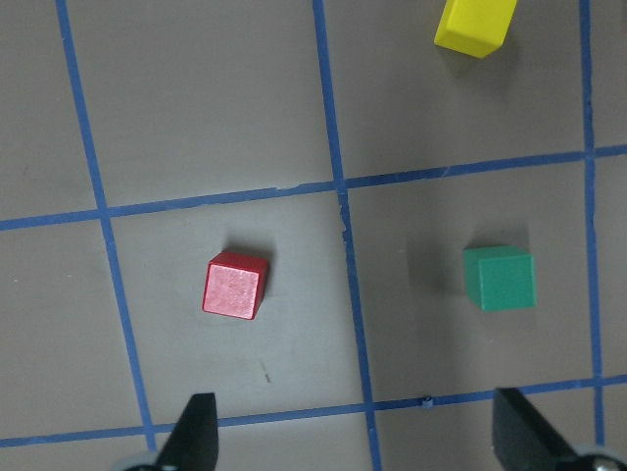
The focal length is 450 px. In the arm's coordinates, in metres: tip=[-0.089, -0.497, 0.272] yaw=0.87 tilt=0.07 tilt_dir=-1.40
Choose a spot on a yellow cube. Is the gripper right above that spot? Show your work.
Yellow cube: at (473, 26)
Spot straight below the gripper: (343, 249)
Gap right in the image ≈ 0.105 m
Gap up in the image ≈ 0.186 m
Image right, in the arm's axes = (cos(yaw), sin(yaw)) = (cos(0.87), sin(0.87)) = (0.645, 0.764)
Image up, in the arm's axes = (-sin(yaw), cos(yaw)) = (-0.764, 0.645)
Move = gap right × image right + gap up × image up = 0.105 × (0.645, 0.764) + 0.186 × (-0.764, 0.645) = (-0.074, 0.200) m
New position = tip + move = (-0.089, -0.497) + (-0.074, 0.200) = (-0.163, -0.297) m
Distance to move = √((-0.074)² + 0.200²) = 0.213 m
Lined up (within 0.02 m)? 0.213 ≥ 0.02, so no
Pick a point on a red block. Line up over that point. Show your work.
Red block: at (236, 275)
Spot straight below the gripper: (343, 249)
Gap right in the image ≈ -0.096 m
Gap up in the image ≈ -0.014 m
Image right, in the arm's axes = (cos(yaw), sin(yaw)) = (cos(0.87), sin(0.87)) = (0.645, 0.764)
Image up, in the arm's axes = (-sin(yaw), cos(yaw)) = (-0.764, 0.645)
Move = gap right × image right + gap up × image up = -0.096 × (0.645, 0.764) + (-0.014) × (-0.764, 0.645) = (-0.051, -0.082) m
New position = tip + move = (-0.089, -0.497) + (-0.051, -0.082) = (-0.140, -0.579) m
Distance to move = √((-0.051)² + (-0.082)²) = 0.097 m
Lined up before moving (within 0.02 m)? 0.097 ≥ 0.02, so no
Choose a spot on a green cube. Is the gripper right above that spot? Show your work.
Green cube: at (500, 272)
Spot straight below the gripper: (343, 249)
Gap right in the image ≈ 0.136 m
Gap up in the image ≈ -0.016 m
Image right, in the arm's axes = (cos(yaw), sin(yaw)) = (cos(0.87), sin(0.87)) = (0.645, 0.764)
Image up, in the arm's axes = (-sin(yaw), cos(yaw)) = (-0.764, 0.645)
Move = gap right × image right + gap up × image up = 0.136 × (0.645, 0.764) + (-0.016) × (-0.764, 0.645) = (0.100, 0.094) m
New position = tip + move = (-0.089, -0.497) + (0.100, 0.094) = (0.011, -0.403) m
Distance to move = √(0.100² + 0.094²) = 0.137 m
Lined up (within 0.02 m)? 0.137 ≥ 0.02, so no
